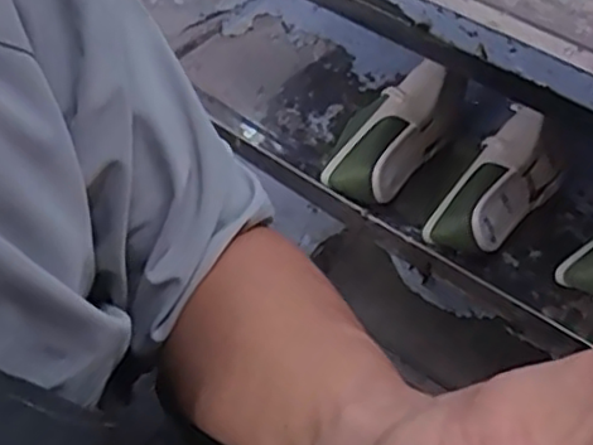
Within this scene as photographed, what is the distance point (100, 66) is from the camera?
277 millimetres

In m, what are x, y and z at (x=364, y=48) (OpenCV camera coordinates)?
(0.088, -0.228, 0.973)

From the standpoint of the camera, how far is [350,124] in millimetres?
885

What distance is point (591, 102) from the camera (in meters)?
0.514

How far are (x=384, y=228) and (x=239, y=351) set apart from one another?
514mm

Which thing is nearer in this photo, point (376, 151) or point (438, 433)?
point (438, 433)

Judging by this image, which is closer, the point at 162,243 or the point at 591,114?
the point at 162,243

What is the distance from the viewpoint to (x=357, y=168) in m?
0.792

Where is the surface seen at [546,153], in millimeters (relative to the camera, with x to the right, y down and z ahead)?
(263, -73, 771)

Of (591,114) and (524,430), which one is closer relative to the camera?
(524,430)

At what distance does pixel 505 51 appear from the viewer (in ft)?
1.765

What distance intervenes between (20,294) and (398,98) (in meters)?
0.640

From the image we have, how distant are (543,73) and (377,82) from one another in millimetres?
434

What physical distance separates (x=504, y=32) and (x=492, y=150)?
26.4 cm

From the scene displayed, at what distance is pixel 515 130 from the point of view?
77.0 centimetres

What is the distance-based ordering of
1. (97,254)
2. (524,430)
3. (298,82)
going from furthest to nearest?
(298,82) > (97,254) > (524,430)

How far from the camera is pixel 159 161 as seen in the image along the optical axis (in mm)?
313

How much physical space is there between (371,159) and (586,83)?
0.319 metres

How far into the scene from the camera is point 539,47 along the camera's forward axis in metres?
0.526

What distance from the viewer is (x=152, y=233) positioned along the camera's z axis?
32.7cm

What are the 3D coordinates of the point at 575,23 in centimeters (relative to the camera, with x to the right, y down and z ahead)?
(21.1, -15.1, 54.8)

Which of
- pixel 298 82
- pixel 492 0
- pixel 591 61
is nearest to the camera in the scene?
pixel 591 61
